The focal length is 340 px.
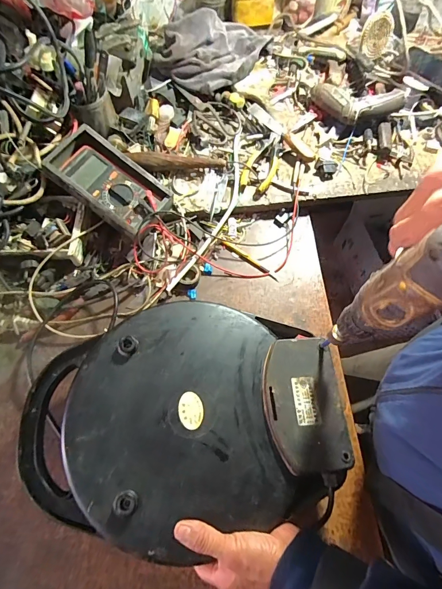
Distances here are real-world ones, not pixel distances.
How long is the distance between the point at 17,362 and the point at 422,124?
0.90 metres

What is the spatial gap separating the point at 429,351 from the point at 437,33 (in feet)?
2.64

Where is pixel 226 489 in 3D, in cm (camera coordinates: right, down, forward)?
(0.6, 22.8, 40.2)

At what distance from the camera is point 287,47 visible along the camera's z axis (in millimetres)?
791

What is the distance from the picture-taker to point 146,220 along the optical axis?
58.9 cm

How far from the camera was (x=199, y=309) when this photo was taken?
493 millimetres

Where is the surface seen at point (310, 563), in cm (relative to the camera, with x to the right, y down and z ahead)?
(9.2, 27.7, 35.3)

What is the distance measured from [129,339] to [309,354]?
0.789 feet

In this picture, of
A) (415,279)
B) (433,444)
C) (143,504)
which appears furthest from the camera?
(143,504)

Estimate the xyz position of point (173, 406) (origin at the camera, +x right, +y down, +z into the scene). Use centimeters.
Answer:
(-6.0, 14.1, 43.1)

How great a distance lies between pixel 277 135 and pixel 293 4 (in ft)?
1.30

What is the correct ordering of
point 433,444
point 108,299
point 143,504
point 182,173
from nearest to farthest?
point 433,444 → point 143,504 → point 108,299 → point 182,173

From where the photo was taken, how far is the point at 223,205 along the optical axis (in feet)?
2.13

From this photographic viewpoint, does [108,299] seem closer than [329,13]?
Yes

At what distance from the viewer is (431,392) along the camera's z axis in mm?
347

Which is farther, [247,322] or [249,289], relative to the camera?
[249,289]

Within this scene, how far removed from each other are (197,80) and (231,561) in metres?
0.81

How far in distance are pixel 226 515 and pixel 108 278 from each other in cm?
40.9

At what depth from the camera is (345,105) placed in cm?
65.9

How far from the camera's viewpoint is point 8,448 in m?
0.52

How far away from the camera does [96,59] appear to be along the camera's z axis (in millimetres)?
637

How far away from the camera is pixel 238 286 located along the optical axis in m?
0.62

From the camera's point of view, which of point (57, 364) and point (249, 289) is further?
point (249, 289)
